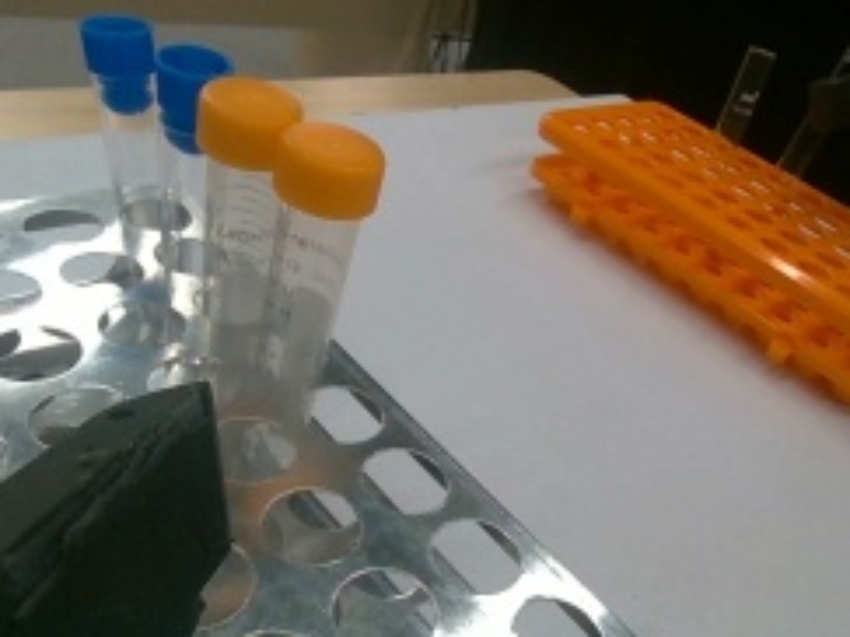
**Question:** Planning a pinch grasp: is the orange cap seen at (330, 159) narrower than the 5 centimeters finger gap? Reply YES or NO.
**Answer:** YES

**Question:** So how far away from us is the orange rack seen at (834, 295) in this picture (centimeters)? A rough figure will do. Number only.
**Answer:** 35

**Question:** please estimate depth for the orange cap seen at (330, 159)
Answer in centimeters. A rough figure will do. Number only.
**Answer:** 14

